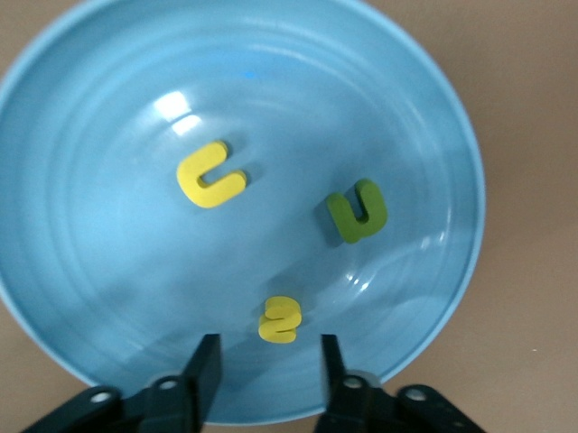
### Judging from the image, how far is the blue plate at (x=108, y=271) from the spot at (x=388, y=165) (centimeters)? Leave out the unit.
13.2

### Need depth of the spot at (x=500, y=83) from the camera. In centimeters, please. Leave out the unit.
14.9

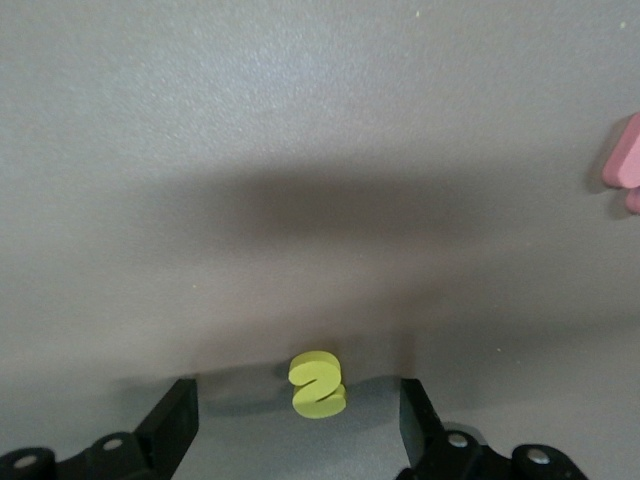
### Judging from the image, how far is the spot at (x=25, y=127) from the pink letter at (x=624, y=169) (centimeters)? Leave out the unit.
19.4

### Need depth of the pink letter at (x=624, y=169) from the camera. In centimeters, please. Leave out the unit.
12.6

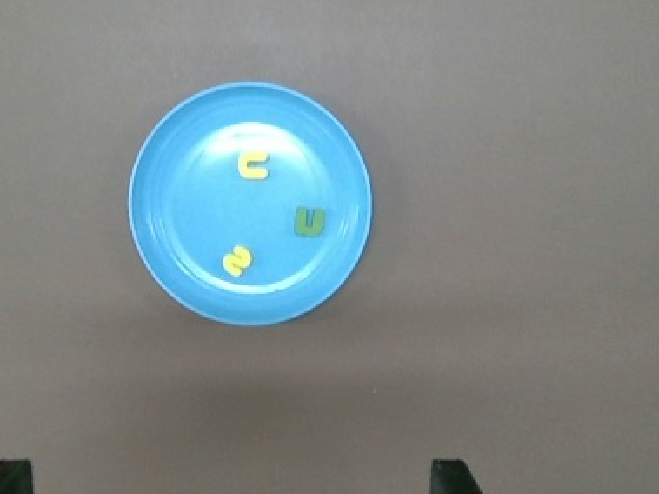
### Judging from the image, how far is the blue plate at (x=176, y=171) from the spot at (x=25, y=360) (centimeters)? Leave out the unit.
21.4

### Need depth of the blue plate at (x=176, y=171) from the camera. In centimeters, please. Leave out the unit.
55.0

